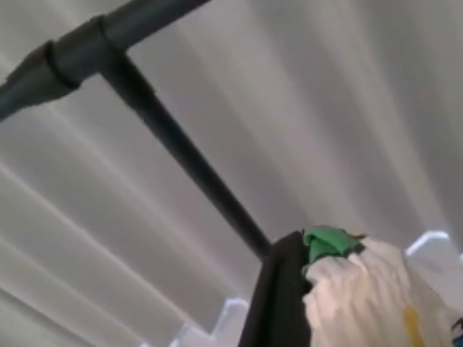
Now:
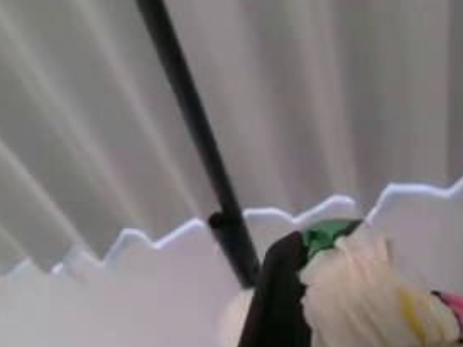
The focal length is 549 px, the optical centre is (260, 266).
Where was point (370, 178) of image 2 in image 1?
[460, 207]
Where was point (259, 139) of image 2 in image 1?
[338, 195]
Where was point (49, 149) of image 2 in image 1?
[146, 244]
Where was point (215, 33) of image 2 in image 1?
[275, 109]
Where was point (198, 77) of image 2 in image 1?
[267, 151]
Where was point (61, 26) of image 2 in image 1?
[136, 137]
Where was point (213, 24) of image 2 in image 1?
[271, 102]
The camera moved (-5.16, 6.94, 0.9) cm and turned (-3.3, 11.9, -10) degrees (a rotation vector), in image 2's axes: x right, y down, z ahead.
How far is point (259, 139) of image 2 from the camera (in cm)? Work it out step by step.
In image 1: (338, 195)
Lens distortion: small
Corrected for the turn = (338, 195) rotated by (3.3, -11.9, 10) degrees = (238, 168)
Parallax in y = 168 - 139 = 29 px
Pixels from centre = 168 - 266 = -98 px
Depth = (focal length × move down - pixels from centre × move ahead) / parallax = (549 × 6.94 - (-98) × 0.9) / 29 = (3810.06 - (-88.2)) / 29 = 3898.26 / 29 = 134.4 cm
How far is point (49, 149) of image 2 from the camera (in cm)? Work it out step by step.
In image 1: (146, 244)
Lens distortion: small
Corrected for the turn = (146, 244) rotated by (3.3, -11.9, 10) degrees = (28, 178)
Parallax in y = 178 - 149 = 29 px
Pixels from centre = 178 - 266 = -88 px
Depth = (focal length × move down - pixels from centre × move ahead) / parallax = (549 × 6.94 - (-88) × 0.9) / 29 = (3810.06 - (-79.2)) / 29 = 3889.26 / 29 = 134.1 cm
